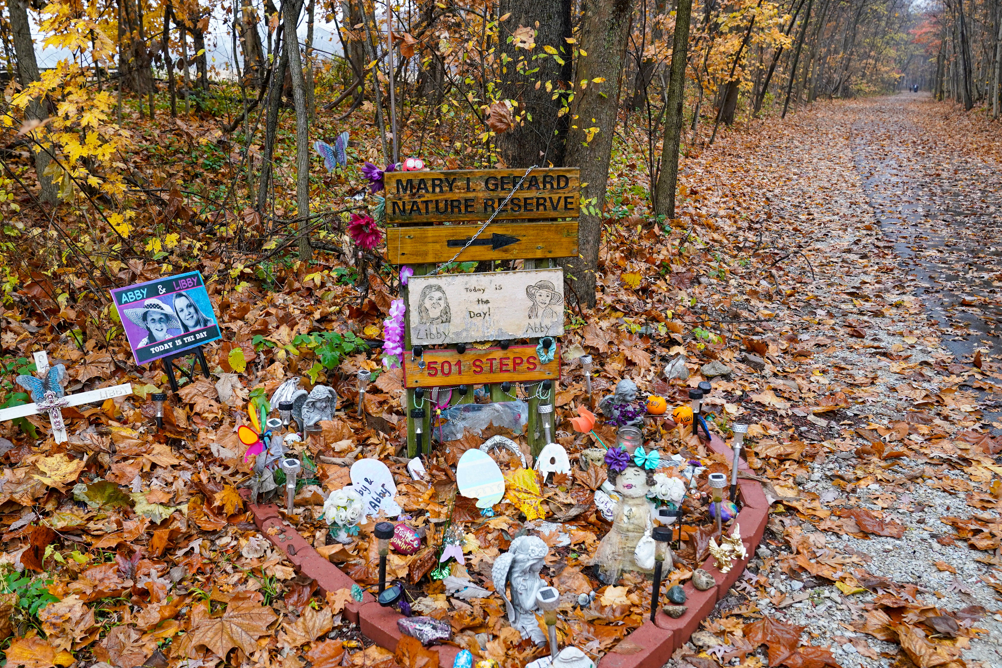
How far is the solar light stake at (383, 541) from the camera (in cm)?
304.5
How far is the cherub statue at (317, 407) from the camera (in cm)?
447.3
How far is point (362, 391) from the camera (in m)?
4.684
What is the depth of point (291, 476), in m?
3.748
